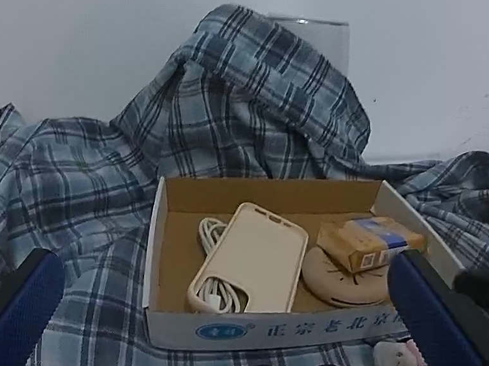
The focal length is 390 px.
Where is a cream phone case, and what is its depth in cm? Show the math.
Location: (260, 249)
Edge pixels: (212, 250), (295, 292)
Apparent size = √((295 − 212)² + (292 − 250)²) = 93 px
Physical size ≈ 7.4 cm
Distance from the camera = focal length × physical size ÷ apparent size = 390 × 7.4 ÷ 93 = 31.0 cm
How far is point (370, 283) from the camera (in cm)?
28.0
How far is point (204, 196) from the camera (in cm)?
38.8
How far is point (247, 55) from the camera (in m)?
0.370
